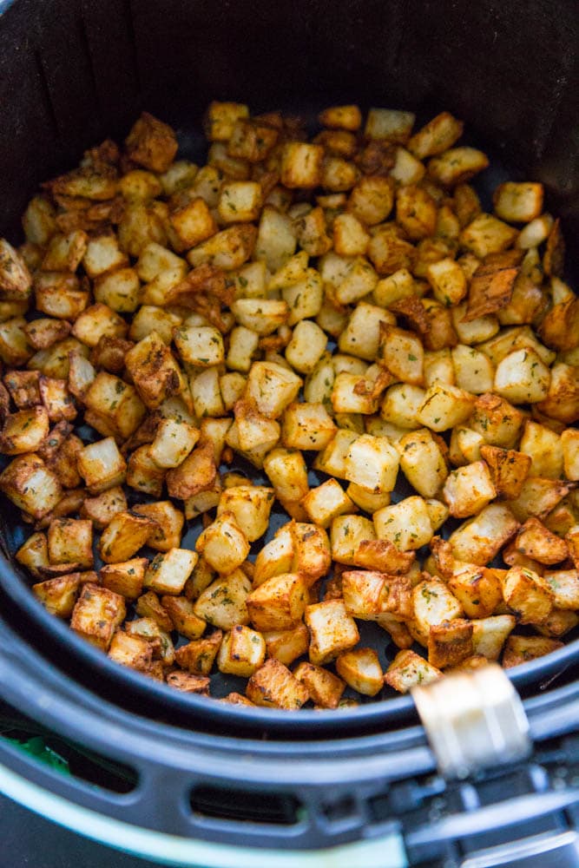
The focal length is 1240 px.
I'm curious how wide the golden brown potato cube located at (483, 535) is.
0.6 inches
I'm curious how wide the pale potato cube located at (423, 462) is.
0.6 inches
I'm curious how wide the crispy potato piece located at (410, 672) is.
0.5 inches
I'm curious how wide the diced potato located at (97, 614) is.
0.7 inches
Which is nearer in depth, the golden brown potato cube located at (483, 535) or the air fryer vent slot located at (246, 805)?
1. the golden brown potato cube
2. the air fryer vent slot
2. the air fryer vent slot
Actual length of the air fryer vent slot located at (246, 805), please.
1. 2.5 inches
2. 1.2 inches
2. 1.2 inches
